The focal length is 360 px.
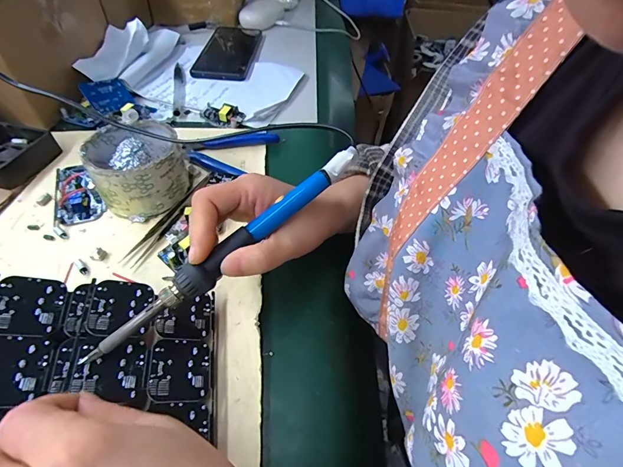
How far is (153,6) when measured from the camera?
0.590m

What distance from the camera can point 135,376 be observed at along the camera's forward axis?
221 mm

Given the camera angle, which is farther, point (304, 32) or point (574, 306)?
point (304, 32)

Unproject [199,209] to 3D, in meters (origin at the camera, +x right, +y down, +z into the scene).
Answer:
(-0.069, -0.015, 0.220)

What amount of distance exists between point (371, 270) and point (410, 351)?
0.206ft

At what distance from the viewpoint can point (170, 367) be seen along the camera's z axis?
23.3 cm

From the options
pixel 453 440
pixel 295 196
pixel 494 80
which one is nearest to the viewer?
pixel 453 440

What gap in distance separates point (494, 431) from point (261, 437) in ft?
0.490

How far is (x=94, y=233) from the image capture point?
326 mm

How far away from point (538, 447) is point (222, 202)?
191 millimetres

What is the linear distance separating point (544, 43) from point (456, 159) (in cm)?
6.6

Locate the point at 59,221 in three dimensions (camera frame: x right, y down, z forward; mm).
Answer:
(-229, -11, 327)

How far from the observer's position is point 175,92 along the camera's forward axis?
47.0cm

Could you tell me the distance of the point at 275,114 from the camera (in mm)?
453

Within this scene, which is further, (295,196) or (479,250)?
(295,196)

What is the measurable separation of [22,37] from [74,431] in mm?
425

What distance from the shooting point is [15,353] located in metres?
0.211

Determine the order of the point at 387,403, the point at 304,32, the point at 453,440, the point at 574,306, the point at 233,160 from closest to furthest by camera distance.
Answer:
the point at 574,306 < the point at 453,440 < the point at 387,403 < the point at 233,160 < the point at 304,32

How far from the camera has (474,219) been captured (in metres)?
0.191

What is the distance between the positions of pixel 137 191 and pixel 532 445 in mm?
314

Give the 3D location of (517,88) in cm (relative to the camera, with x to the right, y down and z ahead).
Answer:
(10.3, -7.3, 18.1)

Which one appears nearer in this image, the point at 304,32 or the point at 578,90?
the point at 578,90

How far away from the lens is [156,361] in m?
0.231
